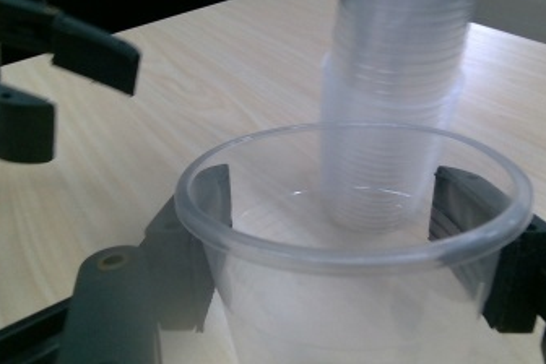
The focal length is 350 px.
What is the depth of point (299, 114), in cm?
30.7
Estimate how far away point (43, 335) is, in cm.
6.6
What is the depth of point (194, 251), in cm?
8.1
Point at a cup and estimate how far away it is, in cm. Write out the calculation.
Pixel: (340, 294)
Edge pixels: (205, 243), (504, 243)
Span in the image = 504 − 205 = 299 px
Physical span ≈ 6.0 cm
Depth = focal length × physical span / span in the image = 350 × 6.0 / 299 = 7.0 cm
